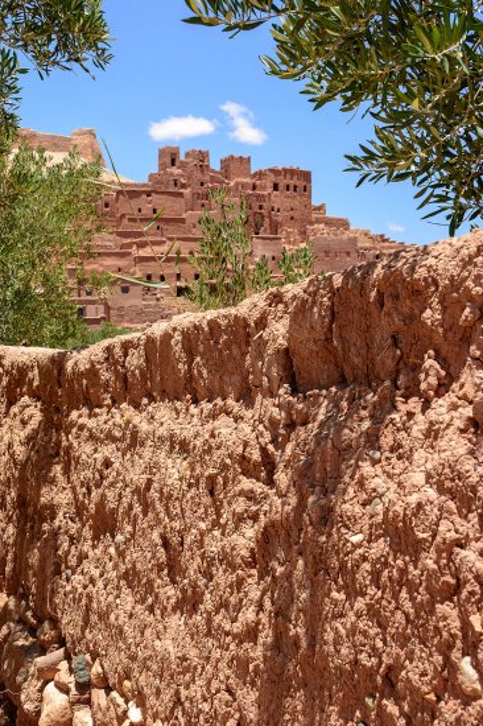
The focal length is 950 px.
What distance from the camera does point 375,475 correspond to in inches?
87.9

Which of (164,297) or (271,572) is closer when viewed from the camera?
(271,572)

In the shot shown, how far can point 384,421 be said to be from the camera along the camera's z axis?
7.35 feet

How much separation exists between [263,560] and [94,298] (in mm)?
25079

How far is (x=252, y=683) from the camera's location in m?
2.70

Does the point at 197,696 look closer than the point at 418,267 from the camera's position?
No

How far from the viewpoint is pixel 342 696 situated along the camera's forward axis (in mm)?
2238

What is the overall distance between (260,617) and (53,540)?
2.30 m

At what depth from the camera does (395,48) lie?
2.82 m

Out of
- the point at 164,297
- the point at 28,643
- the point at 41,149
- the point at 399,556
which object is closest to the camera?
the point at 399,556

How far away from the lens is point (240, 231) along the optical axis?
9.66 metres

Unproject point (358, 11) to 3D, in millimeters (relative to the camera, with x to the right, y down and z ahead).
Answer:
(330, -997, 2785)

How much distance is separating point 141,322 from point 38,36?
21.0 metres

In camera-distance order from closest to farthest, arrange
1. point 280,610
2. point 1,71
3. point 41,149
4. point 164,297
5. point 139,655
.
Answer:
point 280,610 < point 139,655 < point 1,71 < point 41,149 < point 164,297

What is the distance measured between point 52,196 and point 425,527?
12740 mm

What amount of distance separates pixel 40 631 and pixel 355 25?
3366 millimetres

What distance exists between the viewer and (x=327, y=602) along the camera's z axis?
234cm

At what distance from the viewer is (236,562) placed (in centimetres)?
284

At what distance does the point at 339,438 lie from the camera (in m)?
2.39

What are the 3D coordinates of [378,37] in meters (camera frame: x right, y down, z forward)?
(0.39, -0.93, 2.81)

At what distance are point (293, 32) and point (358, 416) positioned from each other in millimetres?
1292

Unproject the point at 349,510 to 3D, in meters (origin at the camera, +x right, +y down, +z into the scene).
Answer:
(0.26, 0.36, 2.29)

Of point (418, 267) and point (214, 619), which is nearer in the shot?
point (418, 267)
